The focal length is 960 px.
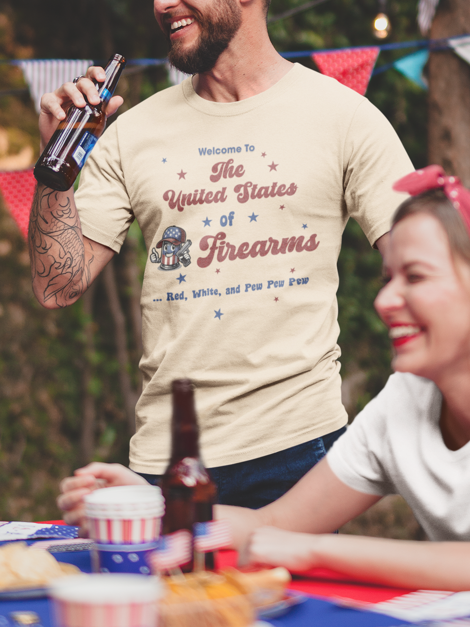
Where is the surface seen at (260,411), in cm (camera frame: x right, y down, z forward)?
(5, 21, 210)

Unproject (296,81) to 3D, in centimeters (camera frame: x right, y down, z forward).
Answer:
(15, -56, 229)

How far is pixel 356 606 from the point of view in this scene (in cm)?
120

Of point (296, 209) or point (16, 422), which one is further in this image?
point (16, 422)

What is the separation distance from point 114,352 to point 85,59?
5.11ft

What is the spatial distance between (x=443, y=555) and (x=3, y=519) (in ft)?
12.5

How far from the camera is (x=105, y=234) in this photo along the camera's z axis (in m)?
2.31

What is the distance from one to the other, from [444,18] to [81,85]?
2.57 m

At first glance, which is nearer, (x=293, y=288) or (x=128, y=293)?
(x=293, y=288)

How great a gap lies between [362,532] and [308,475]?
4087mm

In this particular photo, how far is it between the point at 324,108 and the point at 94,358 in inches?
119

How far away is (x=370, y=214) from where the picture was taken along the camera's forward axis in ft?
7.00

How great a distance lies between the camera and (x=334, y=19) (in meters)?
5.69

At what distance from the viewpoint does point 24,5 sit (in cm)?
480

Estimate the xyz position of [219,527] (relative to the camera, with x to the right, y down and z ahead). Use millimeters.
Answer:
(-20, 284, 1294)

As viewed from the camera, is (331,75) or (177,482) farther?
(331,75)

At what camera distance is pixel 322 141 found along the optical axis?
7.17ft

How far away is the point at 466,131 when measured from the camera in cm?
390

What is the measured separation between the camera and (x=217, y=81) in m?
2.30

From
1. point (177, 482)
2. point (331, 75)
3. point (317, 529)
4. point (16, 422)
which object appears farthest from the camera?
point (16, 422)

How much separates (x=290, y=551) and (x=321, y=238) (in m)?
0.93

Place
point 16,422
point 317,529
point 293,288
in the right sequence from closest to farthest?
1. point 317,529
2. point 293,288
3. point 16,422

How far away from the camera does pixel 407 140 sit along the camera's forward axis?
589 centimetres
